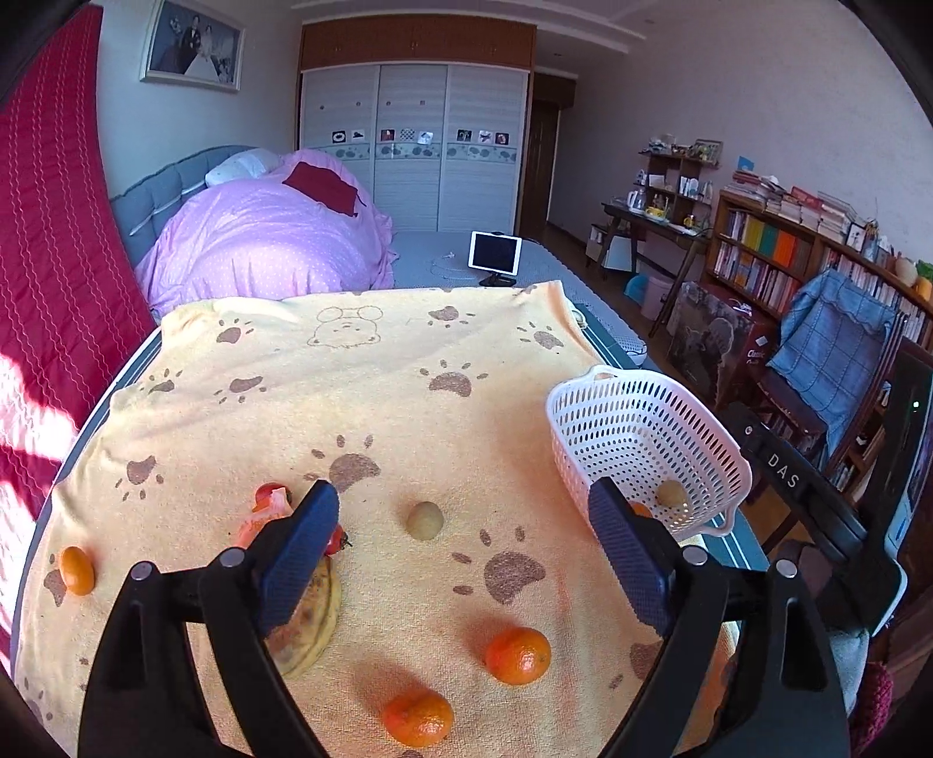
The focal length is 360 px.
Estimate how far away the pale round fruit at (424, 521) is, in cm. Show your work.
Physical span ≈ 2.7 cm
Edge pixels: (411, 508), (437, 534)
Span in the image = √((437 − 411)² + (534 − 508)²) = 37 px
Distance from the camera = focal length × physical span / span in the image = 360 × 2.7 / 37 = 26.3 cm
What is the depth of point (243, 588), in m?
0.06
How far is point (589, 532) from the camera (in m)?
0.26
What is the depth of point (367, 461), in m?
0.31
